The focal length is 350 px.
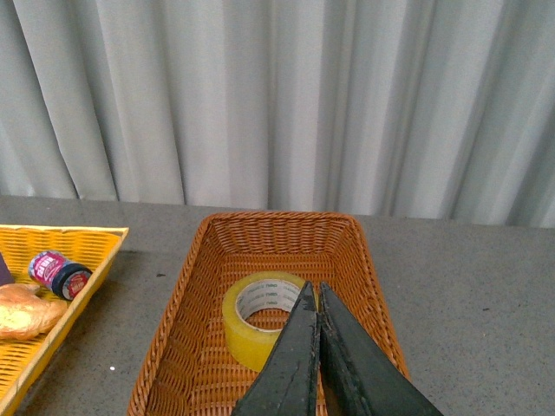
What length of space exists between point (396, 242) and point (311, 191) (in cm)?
18.1

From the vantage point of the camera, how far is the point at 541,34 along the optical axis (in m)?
0.510

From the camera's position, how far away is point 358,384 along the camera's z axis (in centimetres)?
6.3

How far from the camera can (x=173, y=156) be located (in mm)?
659

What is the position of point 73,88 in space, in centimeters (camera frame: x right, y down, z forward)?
(-35.2, -21.2, 58.8)

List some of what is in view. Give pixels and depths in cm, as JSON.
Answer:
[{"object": "basket", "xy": [186, 303], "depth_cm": 40.2}]

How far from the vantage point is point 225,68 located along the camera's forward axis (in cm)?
55.6

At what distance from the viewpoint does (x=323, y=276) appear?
50.0cm

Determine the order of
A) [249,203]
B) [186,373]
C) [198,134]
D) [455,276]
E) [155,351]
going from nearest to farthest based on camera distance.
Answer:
1. [155,351]
2. [186,373]
3. [455,276]
4. [198,134]
5. [249,203]

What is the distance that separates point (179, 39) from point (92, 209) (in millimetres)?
374

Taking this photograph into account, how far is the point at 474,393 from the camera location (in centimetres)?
36.2

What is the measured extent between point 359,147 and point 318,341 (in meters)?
0.592

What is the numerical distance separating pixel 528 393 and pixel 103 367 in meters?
0.463

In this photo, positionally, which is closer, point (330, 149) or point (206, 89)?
point (206, 89)

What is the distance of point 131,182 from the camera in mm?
695

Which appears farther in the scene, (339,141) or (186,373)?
(339,141)

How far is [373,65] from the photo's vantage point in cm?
55.8

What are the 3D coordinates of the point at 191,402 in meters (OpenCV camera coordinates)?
(-0.086, 0.190, 0.341)
